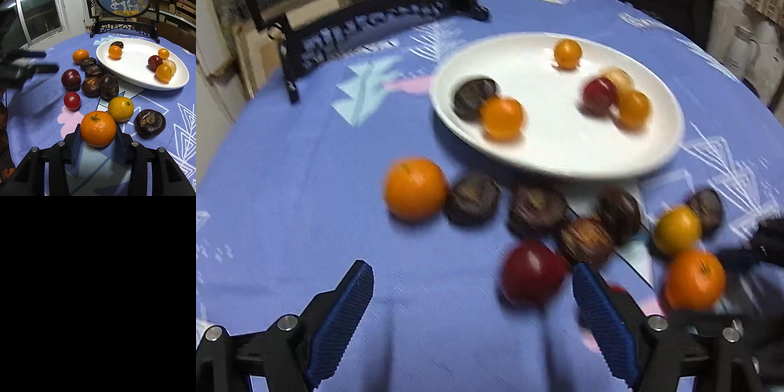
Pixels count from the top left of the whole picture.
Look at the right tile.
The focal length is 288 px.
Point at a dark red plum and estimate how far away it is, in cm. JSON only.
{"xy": [535, 275], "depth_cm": 14.5}
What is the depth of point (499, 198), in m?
0.200
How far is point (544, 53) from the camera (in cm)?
34.0
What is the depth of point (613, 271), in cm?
17.2
